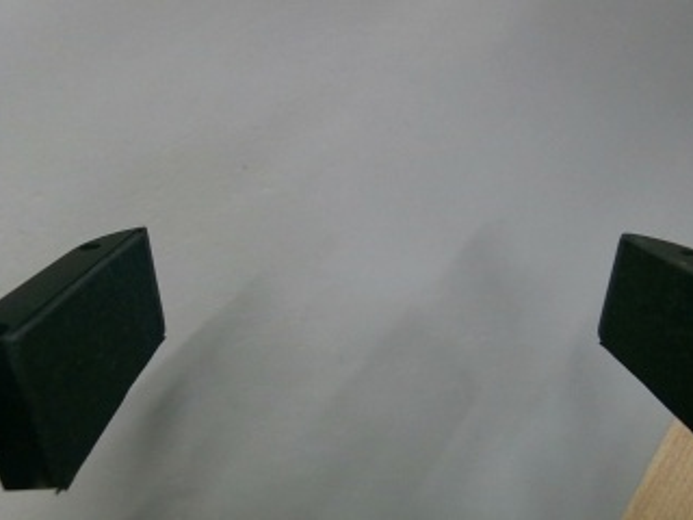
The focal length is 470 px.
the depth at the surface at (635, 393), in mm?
125 mm.
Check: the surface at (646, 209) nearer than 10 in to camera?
yep
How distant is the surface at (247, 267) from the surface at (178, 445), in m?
Best guess: 0.047 m.
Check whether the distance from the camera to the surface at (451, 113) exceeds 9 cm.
yep
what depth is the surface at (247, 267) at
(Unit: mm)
It's roughly 129 mm from the lens.
